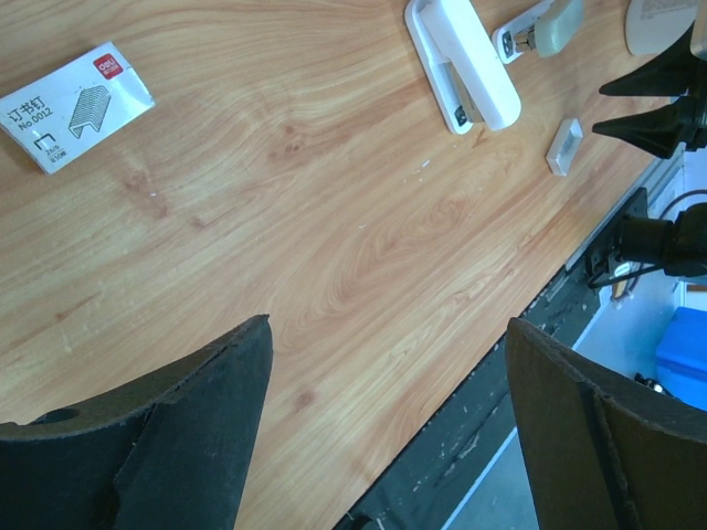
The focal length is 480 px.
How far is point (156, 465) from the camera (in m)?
0.074
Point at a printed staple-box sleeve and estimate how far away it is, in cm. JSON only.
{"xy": [70, 105], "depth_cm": 19.2}
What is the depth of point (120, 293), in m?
0.233
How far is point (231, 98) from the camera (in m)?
0.257
